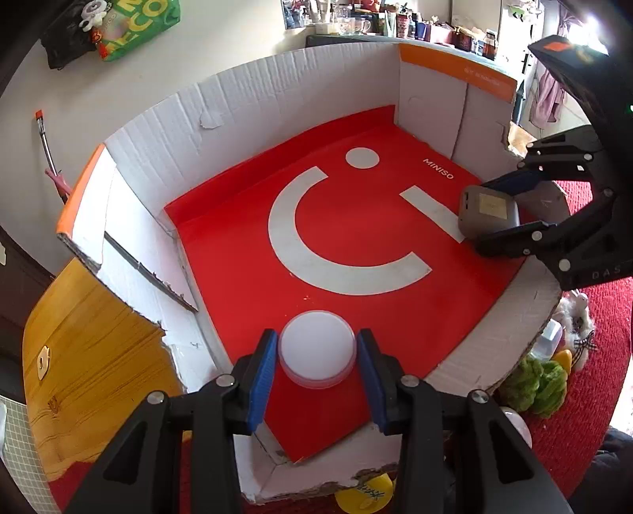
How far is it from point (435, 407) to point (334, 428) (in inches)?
2.54

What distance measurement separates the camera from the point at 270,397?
0.384 feet

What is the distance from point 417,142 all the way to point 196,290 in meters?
0.245

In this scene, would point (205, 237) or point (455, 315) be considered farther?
point (205, 237)

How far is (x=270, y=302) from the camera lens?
0.143m

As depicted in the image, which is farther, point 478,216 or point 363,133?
point 363,133

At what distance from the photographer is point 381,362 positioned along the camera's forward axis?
89 millimetres

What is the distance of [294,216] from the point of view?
0.173 m

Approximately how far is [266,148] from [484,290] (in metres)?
0.193

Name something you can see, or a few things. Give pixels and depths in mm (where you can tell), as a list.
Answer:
- cardboard box [252, 99]: 139 mm
- red cloth [585, 414]
- green plush [531, 384]
- round white lidded jar [317, 352]: 113 mm
- yellow cap [366, 499]
- small white furry toy [576, 313]

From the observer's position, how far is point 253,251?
16.3 cm

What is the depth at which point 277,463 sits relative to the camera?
0.100 m

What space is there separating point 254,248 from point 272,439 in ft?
0.402

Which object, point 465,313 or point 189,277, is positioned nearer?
point 465,313

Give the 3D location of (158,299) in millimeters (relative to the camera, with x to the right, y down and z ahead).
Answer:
(-86, 14, 112)

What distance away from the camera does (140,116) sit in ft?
0.328

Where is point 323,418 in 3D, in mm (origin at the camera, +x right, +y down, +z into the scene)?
(4, 74, 109)

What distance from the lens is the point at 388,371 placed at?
8.3 centimetres
